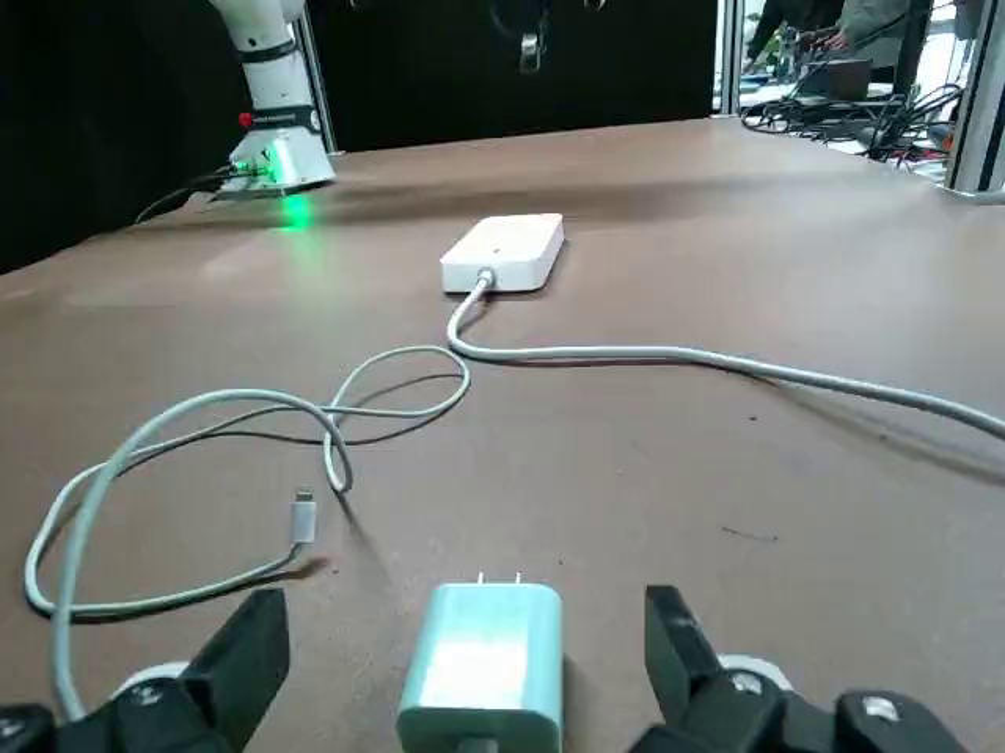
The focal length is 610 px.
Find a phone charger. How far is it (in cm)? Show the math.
Location: (482, 669)
Opposite edges: (410, 663), (562, 663)
Size in pixels = 562 - 410 = 152 px
Physical size: about 4.2 cm
Distance from the camera = focal length * physical size / size in pixels = 610 * 4.2 / 152 = 16.9 cm
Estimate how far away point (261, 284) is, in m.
0.61
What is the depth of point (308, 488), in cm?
28.6
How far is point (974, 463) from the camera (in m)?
0.25
